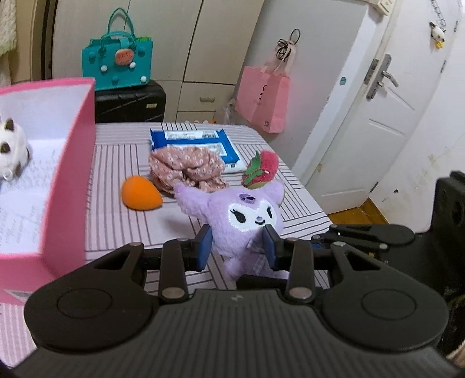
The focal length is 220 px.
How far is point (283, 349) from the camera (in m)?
0.037
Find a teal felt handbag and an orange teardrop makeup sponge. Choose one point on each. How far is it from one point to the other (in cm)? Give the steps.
Teal felt handbag: pixel (120, 62), depth ≈ 67.8 cm
Orange teardrop makeup sponge: pixel (139, 194), depth ≈ 23.7 cm
Gap in the image plane ≈ 58.8 cm
Depth gap = 67.8 - 23.7 = 44.1 cm
Total distance = √(gap in the image plane² + depth gap²) = √(58.8² + 44.1²) = 73.5 cm
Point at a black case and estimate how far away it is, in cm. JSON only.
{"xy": [142, 103], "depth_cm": 83.9}
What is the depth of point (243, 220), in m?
0.164
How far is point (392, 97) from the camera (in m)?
0.805
